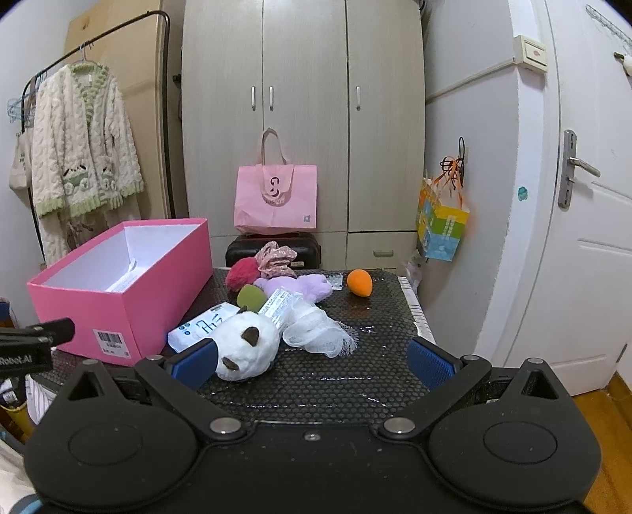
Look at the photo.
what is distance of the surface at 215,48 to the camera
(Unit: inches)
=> About 35.7 inches
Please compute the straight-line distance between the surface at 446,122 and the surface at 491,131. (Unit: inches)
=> About 13.8 inches
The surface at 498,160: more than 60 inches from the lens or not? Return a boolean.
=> False
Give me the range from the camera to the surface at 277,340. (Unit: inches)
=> About 12.5 inches
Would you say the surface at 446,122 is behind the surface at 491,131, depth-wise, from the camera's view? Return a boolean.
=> True
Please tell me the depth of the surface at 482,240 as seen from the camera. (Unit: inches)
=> About 30.5 inches
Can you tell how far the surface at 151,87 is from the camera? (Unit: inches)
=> About 40.3 inches
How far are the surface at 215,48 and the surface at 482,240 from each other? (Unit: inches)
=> About 48.9 inches
